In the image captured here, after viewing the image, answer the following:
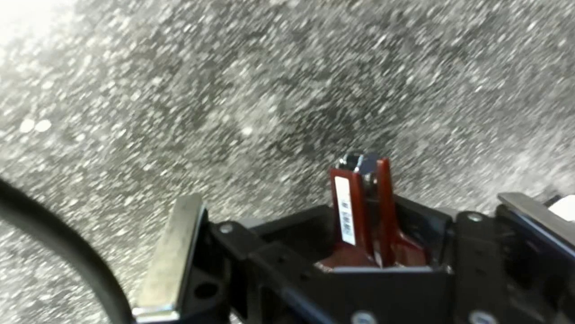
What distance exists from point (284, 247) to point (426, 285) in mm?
38

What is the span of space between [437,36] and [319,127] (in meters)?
0.097

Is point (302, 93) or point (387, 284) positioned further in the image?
point (302, 93)

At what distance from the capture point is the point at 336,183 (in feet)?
0.452

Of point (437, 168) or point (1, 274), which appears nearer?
point (1, 274)

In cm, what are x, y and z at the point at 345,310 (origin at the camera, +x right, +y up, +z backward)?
(1.2, -3.2, -7.2)

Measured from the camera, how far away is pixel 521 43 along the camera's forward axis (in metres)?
0.234

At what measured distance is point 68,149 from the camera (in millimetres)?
185

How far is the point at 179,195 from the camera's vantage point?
0.706 feet

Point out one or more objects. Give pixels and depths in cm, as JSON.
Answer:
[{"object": "white label", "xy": [345, 211], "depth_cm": 13.7}]

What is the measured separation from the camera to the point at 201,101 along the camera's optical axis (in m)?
0.193

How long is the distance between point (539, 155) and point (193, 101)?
0.296 m

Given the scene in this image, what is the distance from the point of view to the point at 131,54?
173mm

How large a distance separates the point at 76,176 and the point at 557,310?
225 millimetres

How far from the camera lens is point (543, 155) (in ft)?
0.965

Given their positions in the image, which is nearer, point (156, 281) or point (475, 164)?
point (156, 281)

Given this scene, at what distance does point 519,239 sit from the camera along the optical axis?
0.357ft

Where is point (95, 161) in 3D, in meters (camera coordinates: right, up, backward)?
(-0.112, 0.001, -0.191)
